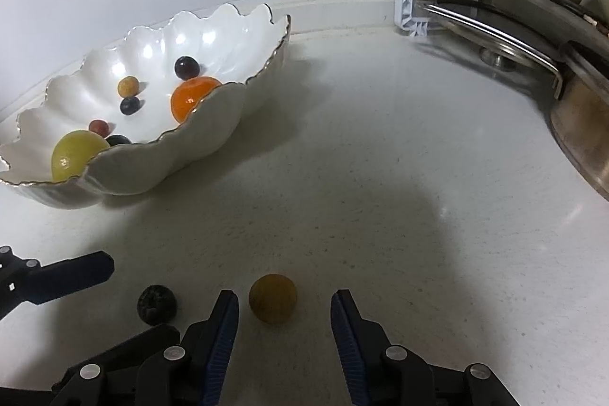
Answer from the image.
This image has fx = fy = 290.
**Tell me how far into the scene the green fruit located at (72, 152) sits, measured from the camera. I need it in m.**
Approximately 0.147m.

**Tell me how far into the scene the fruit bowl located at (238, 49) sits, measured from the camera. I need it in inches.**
Approximately 10.0in.

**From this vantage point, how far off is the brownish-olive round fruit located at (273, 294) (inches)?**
Approximately 4.9in.

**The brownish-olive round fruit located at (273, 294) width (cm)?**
Approximately 2.2cm.

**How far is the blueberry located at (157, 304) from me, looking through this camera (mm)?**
Approximately 131mm.

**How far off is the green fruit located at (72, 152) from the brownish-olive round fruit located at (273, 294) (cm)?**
Approximately 15.1cm.

